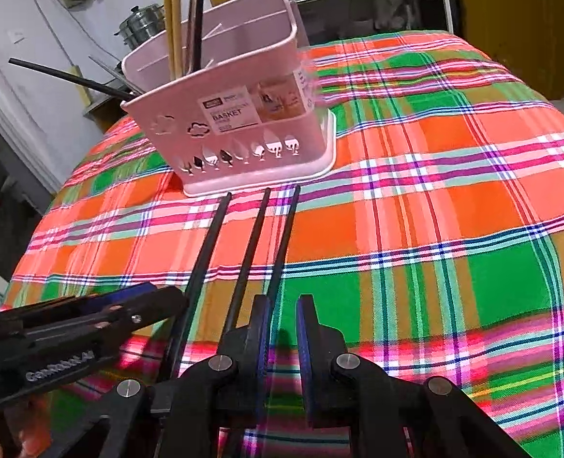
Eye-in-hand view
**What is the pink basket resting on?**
The pink basket is resting on a surface covered with a colourful plaid cloth.

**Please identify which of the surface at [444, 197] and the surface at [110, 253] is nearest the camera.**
The surface at [444, 197]

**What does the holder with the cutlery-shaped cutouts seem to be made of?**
It seems to be made of plastic.

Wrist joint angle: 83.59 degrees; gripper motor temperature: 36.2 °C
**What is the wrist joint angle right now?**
The wrist joint angle is 83.59 degrees.

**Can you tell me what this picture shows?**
A dark gripper reaches over a colourful plaid cloth where three dark sticks lie in front of a pink basket holding more sticks.

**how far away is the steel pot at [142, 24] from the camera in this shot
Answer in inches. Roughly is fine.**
40 inches

